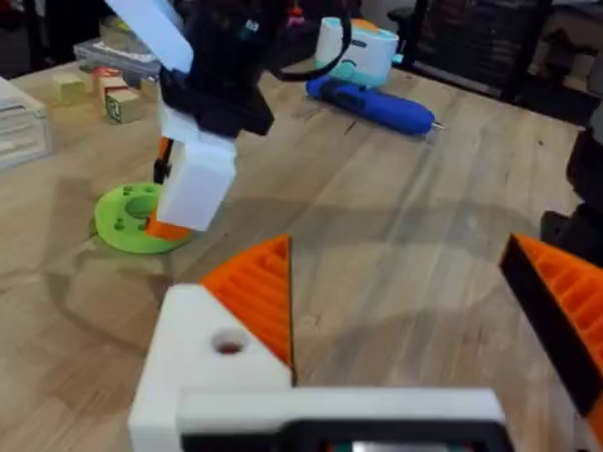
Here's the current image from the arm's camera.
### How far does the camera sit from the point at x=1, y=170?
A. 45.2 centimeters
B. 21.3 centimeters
A.

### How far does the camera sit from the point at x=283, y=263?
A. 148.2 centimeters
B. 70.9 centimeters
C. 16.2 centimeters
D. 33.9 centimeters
C.

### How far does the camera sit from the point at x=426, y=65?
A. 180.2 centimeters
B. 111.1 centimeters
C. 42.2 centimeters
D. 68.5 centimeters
A.

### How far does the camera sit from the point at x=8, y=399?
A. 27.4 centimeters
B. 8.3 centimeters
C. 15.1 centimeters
A.

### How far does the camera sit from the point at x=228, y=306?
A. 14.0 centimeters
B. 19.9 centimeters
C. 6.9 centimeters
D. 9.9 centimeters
A.

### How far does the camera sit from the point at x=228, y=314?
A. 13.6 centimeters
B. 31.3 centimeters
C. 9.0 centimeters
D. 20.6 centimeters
A.

